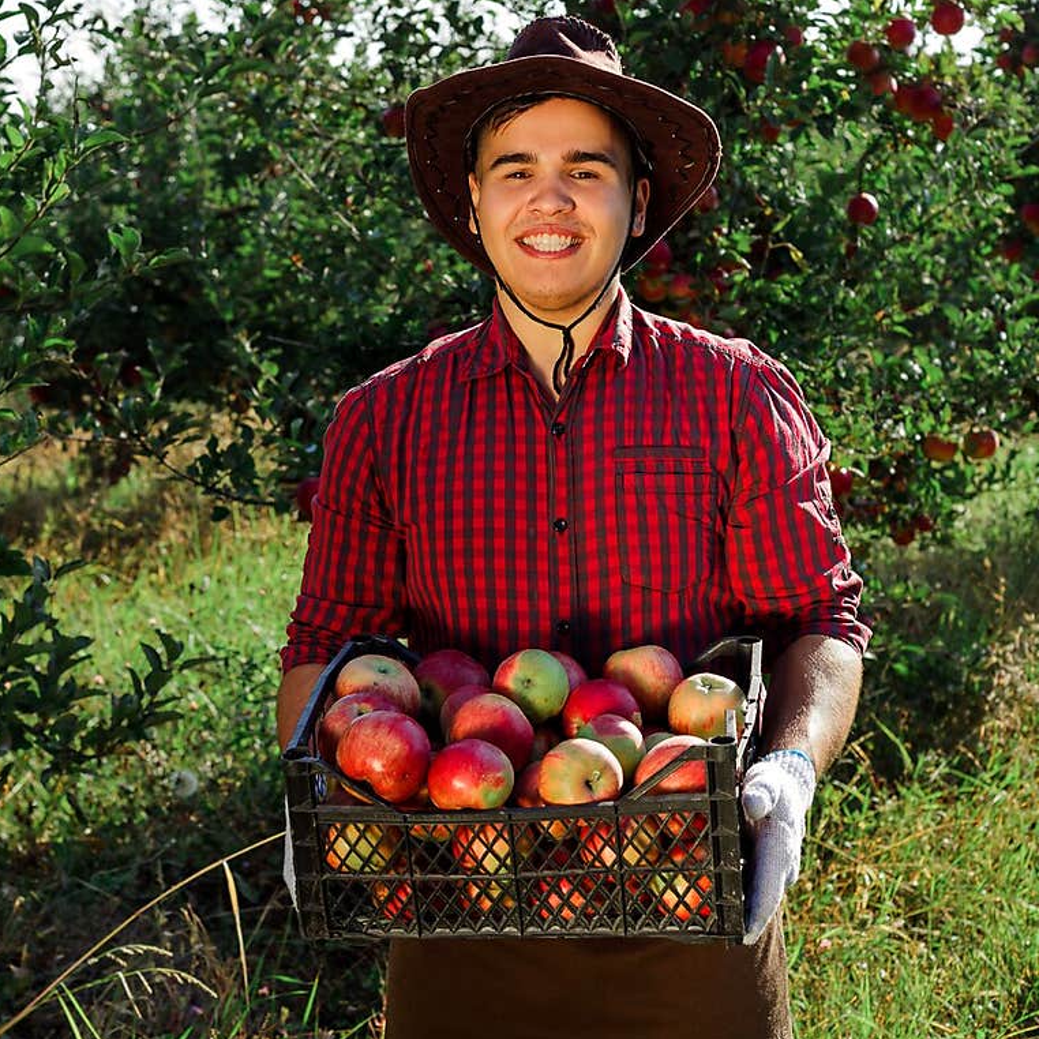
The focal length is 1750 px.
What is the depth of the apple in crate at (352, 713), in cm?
184.2
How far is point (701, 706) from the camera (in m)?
1.829
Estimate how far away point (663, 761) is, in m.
1.675
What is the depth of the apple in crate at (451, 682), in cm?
198.2
